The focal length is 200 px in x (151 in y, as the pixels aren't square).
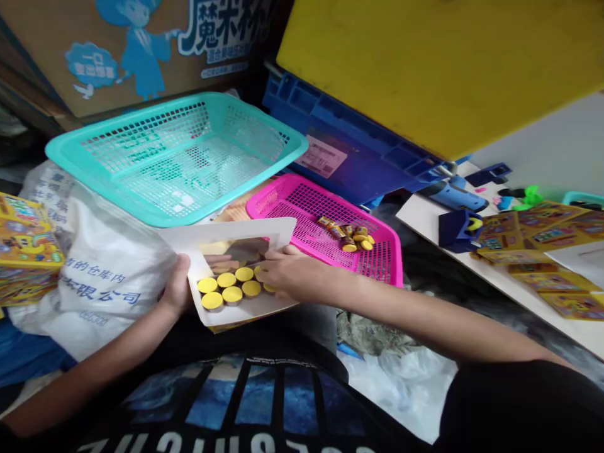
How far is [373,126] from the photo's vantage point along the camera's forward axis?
14.33 inches

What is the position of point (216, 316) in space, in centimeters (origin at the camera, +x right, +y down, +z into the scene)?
(-13.9, 19.5, 29.8)

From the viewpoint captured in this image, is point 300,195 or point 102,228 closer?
point 102,228

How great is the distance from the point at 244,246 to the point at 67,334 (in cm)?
33.0

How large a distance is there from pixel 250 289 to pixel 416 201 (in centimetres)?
64.5

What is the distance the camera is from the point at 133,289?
257 millimetres

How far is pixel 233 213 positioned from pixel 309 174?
0.263 metres

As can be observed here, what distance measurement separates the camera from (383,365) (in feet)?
2.248

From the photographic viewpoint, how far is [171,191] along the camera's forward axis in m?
0.325

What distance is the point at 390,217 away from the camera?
94.5cm

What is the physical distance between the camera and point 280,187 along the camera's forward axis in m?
0.506

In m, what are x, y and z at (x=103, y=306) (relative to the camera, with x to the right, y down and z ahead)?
(-0.291, 0.157, 0.233)

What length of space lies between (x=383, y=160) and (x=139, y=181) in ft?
1.493

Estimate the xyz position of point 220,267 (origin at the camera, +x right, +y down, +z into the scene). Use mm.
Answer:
(-141, 95, 319)

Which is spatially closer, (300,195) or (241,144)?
(241,144)

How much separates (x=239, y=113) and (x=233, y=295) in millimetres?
465

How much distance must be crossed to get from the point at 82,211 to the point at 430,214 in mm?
857

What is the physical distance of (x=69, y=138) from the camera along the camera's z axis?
21.1 centimetres

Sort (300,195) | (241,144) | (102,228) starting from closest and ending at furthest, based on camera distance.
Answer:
(102,228), (241,144), (300,195)

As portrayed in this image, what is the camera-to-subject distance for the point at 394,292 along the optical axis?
0.239m

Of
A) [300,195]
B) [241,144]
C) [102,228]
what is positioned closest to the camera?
[102,228]

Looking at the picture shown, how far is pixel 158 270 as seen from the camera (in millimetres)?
284
